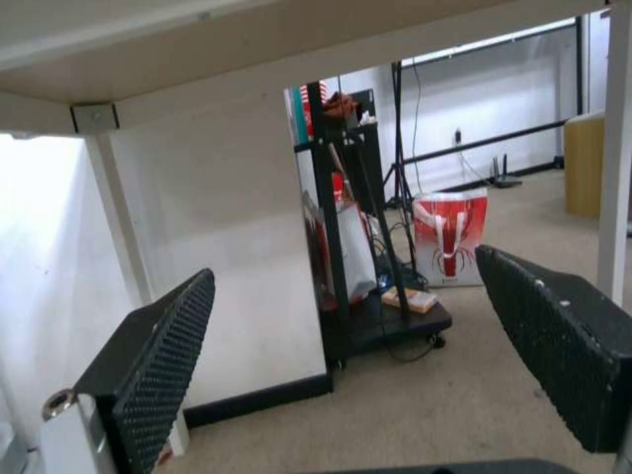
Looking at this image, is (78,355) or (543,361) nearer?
(543,361)

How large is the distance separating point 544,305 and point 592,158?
2.225m

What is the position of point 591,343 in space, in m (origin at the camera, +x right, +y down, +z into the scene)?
(0.064, 0.018, 0.074)

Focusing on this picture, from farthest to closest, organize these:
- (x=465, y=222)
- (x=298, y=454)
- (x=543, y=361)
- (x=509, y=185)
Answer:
(x=509, y=185), (x=465, y=222), (x=298, y=454), (x=543, y=361)

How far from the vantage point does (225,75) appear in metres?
0.714

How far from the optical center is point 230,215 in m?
0.894

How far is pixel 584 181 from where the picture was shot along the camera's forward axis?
1.784 metres

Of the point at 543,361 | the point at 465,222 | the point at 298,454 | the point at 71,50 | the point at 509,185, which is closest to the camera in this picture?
the point at 543,361

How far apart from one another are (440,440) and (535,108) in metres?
3.079

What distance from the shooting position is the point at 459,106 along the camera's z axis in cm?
291.8

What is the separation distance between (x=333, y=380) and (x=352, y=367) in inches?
3.29

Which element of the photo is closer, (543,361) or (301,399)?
(543,361)

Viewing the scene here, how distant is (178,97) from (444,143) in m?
2.747

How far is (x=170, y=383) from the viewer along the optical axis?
91mm

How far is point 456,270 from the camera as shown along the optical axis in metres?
1.372

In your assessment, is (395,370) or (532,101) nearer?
(395,370)

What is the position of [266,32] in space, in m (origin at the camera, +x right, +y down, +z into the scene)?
(-0.082, -0.261, 0.530)

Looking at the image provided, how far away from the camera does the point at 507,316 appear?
10.8 centimetres

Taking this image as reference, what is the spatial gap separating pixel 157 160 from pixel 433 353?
94.3 centimetres

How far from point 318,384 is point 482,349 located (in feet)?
1.717

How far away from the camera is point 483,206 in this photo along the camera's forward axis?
1.309m

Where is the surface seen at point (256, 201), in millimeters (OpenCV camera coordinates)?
(-164, -85, 892)

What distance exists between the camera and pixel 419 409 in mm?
868
